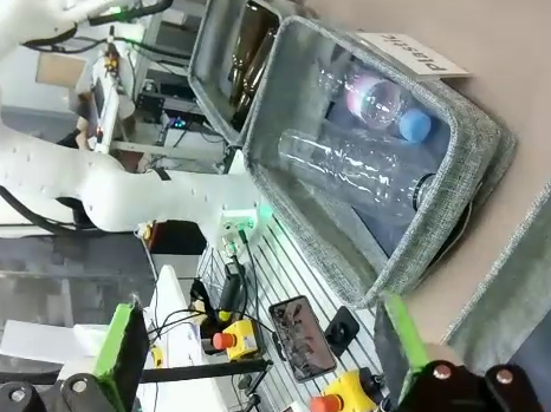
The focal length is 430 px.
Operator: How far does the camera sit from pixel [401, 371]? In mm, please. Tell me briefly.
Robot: Roughly 107 millimeters from the viewpoint.
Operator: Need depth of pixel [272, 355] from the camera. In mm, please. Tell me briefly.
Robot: I'd say 877 millimeters.
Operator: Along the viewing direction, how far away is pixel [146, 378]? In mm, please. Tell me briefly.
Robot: It's roughly 633 millimeters from the lens.
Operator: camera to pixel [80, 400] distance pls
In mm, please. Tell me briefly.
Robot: Approximately 87 millimeters.
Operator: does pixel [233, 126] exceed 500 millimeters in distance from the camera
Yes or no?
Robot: Yes
